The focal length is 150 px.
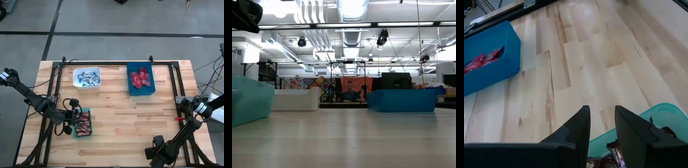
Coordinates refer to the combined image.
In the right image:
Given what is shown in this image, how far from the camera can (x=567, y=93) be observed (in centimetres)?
33.4

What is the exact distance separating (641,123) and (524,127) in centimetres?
29.7

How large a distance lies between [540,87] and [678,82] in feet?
0.967

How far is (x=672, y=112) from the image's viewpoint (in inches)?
7.18

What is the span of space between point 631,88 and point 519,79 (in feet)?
0.951

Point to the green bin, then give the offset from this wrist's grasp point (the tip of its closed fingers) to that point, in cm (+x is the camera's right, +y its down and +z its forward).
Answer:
(669, 118), offset (10.4, 2.6, 8.1)

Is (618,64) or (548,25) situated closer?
(618,64)

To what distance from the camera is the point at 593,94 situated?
12.16 inches

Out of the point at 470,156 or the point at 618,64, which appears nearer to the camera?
the point at 470,156

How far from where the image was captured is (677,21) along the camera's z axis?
13.19 inches

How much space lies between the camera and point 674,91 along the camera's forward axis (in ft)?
0.825

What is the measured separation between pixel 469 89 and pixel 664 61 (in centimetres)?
49.6

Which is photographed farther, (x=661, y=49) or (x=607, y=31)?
(x=607, y=31)

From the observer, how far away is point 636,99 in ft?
0.883

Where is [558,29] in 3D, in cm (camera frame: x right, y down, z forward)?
(-5.5, -17.5, 49.1)

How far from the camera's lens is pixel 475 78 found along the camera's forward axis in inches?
16.19

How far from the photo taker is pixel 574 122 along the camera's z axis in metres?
0.077

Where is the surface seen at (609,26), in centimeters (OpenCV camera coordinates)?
(9.3, -16.1, 41.3)
